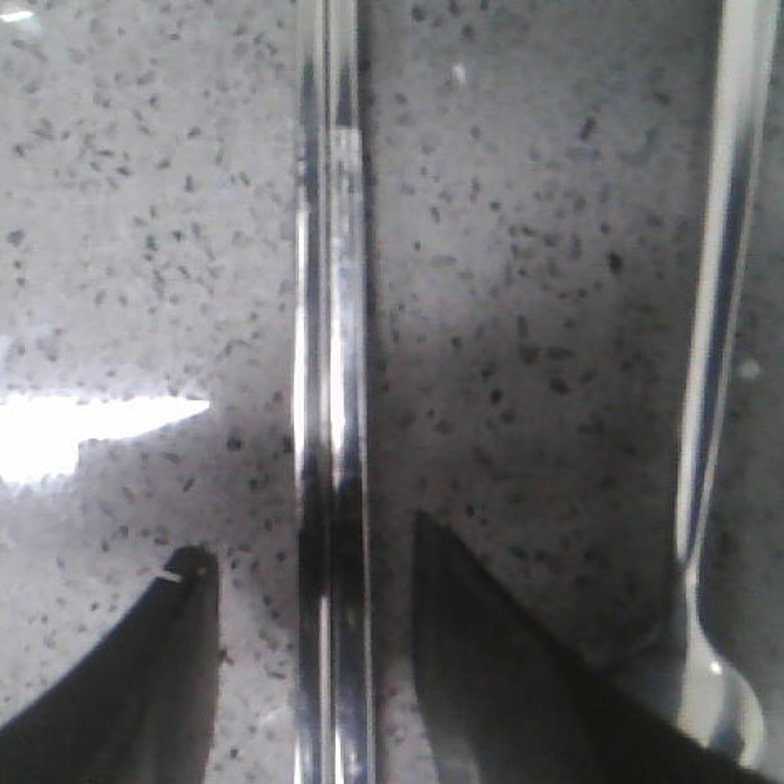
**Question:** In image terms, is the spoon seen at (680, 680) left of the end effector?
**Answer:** nope

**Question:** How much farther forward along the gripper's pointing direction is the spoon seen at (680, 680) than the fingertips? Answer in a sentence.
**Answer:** In the gripper's forward direction, the gap from the tips to the spoon seen at (680, 680) measures 0.012 m.

